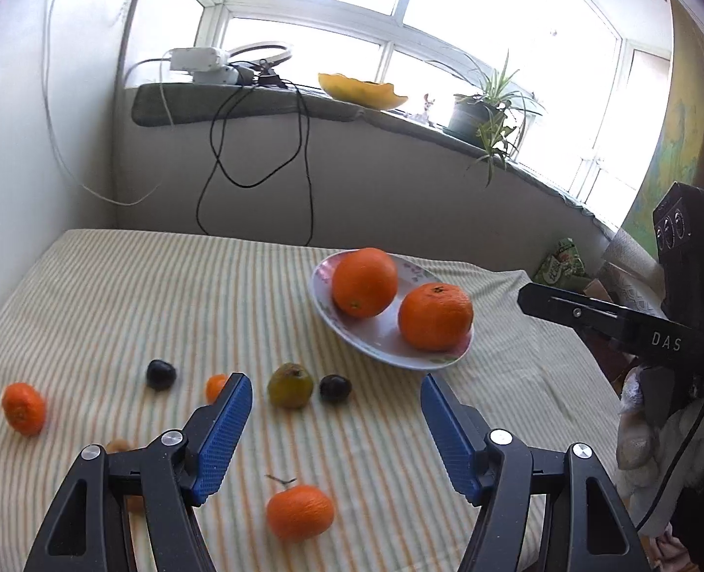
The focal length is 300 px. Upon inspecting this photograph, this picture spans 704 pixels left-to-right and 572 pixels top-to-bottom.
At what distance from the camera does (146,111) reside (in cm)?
37.6

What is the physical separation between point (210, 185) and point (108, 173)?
8.69 inches

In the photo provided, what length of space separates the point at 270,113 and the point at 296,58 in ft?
2.79

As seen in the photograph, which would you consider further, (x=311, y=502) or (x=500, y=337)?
(x=500, y=337)

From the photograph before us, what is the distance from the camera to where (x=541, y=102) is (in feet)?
4.06

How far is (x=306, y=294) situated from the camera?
0.33m

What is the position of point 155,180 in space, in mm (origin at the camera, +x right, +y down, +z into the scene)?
(-371, -207, 461)

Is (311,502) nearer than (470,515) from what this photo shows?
Yes

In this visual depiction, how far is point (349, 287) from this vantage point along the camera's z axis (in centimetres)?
27.6

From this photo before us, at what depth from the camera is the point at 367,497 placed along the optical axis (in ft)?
0.54

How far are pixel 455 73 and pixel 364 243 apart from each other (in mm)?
1116

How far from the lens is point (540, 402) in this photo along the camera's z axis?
0.28 m

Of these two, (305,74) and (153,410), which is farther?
(305,74)

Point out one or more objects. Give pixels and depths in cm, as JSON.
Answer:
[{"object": "striped counter", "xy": [146, 307], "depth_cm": 24.1}]

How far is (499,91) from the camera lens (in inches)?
22.56

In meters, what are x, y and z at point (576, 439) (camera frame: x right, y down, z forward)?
(0.267, 0.174, 0.245)

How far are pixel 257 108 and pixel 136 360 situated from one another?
0.45 meters

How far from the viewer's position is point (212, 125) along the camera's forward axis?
1.368 ft
